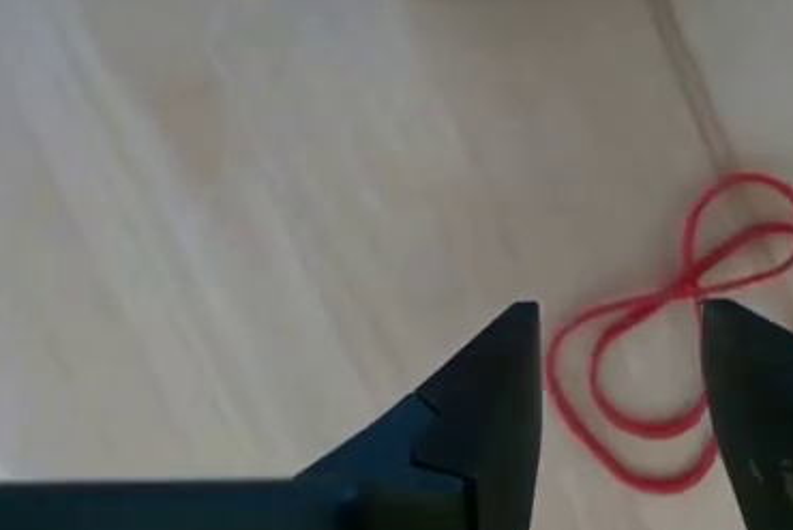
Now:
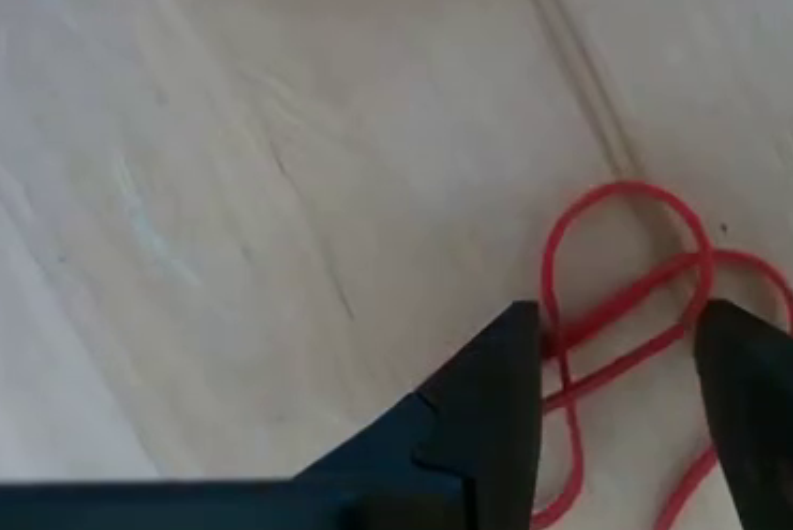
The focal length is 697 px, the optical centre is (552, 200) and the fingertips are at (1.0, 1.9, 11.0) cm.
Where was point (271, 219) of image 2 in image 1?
[465, 199]
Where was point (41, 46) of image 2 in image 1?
[299, 65]
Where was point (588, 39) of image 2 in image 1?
[705, 81]
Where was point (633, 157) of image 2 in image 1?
[732, 165]
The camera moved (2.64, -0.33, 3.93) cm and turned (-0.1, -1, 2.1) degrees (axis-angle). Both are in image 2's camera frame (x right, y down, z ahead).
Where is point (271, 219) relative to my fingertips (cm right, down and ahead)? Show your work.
Match in image 1: (465, 199)
Lens distortion: small
Corrected for the turn = (465, 199) rotated by (0.1, 1, -2.1) degrees = (477, 201)
Shift in x = 477 - 271 = 206 px
Pixels from centre = 477 - 552 = -75 px
Depth = (focal length × move right - pixels from centre × move ahead) / shift = (697 × 2.64 - (-75) × 3.93) / 206 = (1840.08 - (-294.75)) / 206 = 2134.83 / 206 = 10.4 cm
Right of the camera = (x - centre x) × depth / focal length = (271 - 552) × 10.4 / 697 = -4.2 cm
Down from the camera = (y - centre y) × depth / focal length = (219 - 200) × 10.4 / 697 = 0.3 cm
From the fingertips = (right, down, depth) - fingertips = (-4.2, 0.3, 10.4) - (1.0, 1.9, 11.0) = (-5.2, -1.6, -0.6) cm
Between the fingers? no
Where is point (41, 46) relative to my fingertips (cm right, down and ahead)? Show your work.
Match in image 1: (299, 65)
Lens distortion: small
Corrected for the turn = (299, 65) rotated by (0.1, 1, -2.1) degrees = (308, 74)
Shift in x = 308 - 41 = 267 px
Pixels from centre = 308 - 552 = -244 px
Depth = (focal length × move right - pixels from centre × move ahead) / shift = (697 × 2.64 - (-244) × 3.93) / 267 = (1840.08 - (-958.92)) / 267 = 2799 / 267 = 10.5 cm
Right of the camera = (x - centre x) × depth / focal length = (41 - 552) × 10.5 / 697 = -7.7 cm
Down from the camera = (y - centre y) × depth / focal length = (46 - 200) × 10.5 / 697 = -2.3 cm
From the fingertips = (right, down, depth) - fingertips = (-7.7, -2.3, 10.5) - (1.0, 1.9, 11.0) = (-8.7, -4.2, -0.5) cm
Between the fingers? no
